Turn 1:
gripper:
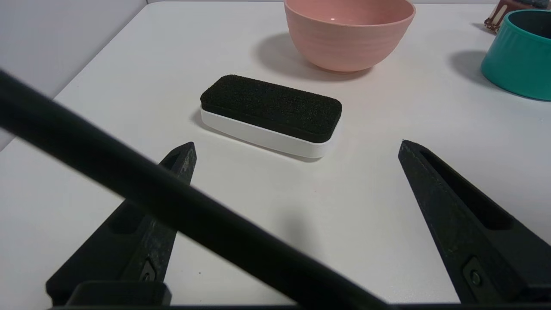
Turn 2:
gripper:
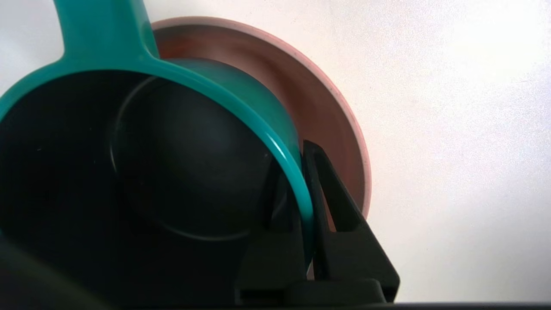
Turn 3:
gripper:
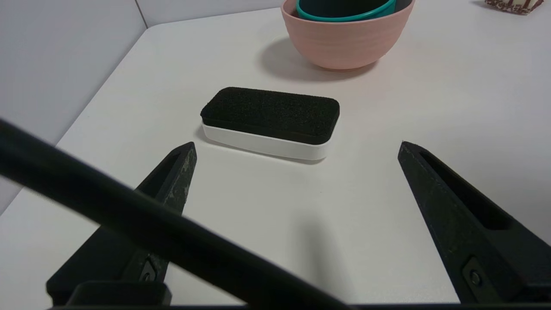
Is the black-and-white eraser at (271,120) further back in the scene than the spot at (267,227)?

yes

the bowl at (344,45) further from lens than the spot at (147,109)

no

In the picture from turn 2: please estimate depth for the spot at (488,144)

Somewhere near 7 inches.

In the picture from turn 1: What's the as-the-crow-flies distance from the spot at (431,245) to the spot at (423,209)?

About 4 inches apart.

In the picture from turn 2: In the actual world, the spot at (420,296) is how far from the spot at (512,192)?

~4 inches

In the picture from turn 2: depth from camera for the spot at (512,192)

The spot at (512,192) sits about 7 inches away.

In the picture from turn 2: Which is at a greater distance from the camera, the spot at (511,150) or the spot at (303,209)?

The farther one is the spot at (511,150).

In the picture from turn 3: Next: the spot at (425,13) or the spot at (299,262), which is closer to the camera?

The spot at (299,262), it seems.

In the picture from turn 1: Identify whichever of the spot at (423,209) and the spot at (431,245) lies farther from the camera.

That would be the spot at (431,245).

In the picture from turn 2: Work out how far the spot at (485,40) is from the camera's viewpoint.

Estimated at 6 inches.

